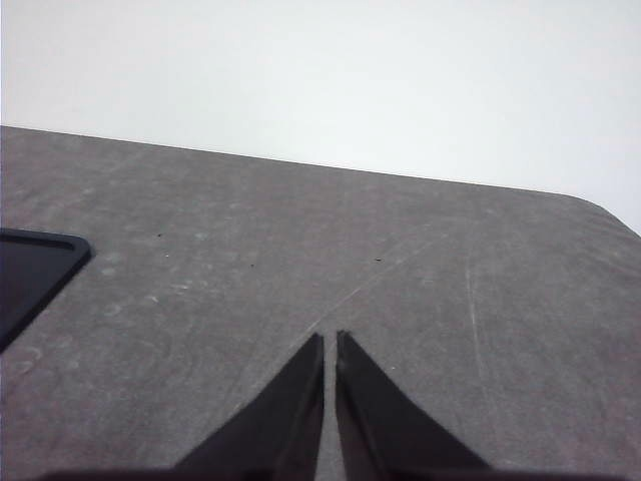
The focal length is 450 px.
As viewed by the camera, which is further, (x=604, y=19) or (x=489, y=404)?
(x=604, y=19)

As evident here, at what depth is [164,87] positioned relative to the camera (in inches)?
26.72

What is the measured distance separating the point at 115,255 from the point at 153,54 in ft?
1.223

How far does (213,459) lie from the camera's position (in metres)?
0.069

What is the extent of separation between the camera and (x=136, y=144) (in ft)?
2.321

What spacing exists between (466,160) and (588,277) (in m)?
0.284

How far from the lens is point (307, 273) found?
43.5 centimetres

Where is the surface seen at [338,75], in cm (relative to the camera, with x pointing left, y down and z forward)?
(-1.3, -24.0, 66.6)

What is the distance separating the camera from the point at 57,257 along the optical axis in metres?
0.397

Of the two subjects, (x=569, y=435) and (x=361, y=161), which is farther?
(x=361, y=161)

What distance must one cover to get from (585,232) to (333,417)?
495 mm

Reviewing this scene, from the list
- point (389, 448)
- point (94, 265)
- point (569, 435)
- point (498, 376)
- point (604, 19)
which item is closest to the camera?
point (389, 448)

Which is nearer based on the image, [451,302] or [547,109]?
[451,302]

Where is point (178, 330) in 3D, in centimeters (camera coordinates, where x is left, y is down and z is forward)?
(11.3, 6.8, 34.0)

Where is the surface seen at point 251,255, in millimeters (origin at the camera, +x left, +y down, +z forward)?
(77, 16, 452)

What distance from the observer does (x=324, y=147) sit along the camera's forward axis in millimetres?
717

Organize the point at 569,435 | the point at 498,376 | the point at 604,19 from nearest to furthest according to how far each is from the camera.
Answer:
the point at 569,435 < the point at 498,376 < the point at 604,19

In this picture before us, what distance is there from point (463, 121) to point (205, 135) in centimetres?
39.8

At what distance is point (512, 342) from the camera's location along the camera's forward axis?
0.379 meters

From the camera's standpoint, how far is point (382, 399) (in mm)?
87

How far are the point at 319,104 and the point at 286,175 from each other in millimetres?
121

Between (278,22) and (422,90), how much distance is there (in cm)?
22.7

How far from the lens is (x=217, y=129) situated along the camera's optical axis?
0.706 meters
